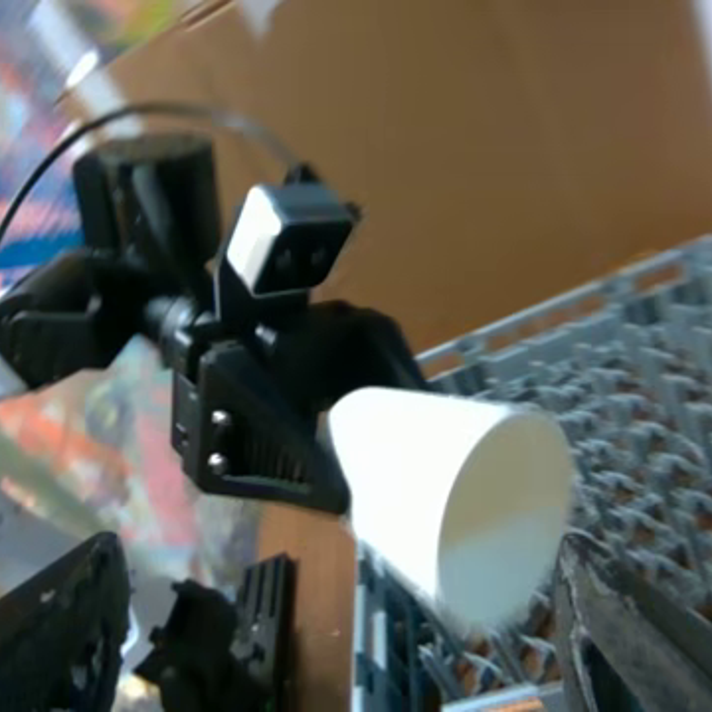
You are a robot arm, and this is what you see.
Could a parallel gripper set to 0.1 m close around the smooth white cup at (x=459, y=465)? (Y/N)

Y

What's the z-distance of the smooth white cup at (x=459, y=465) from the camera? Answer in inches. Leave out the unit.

8

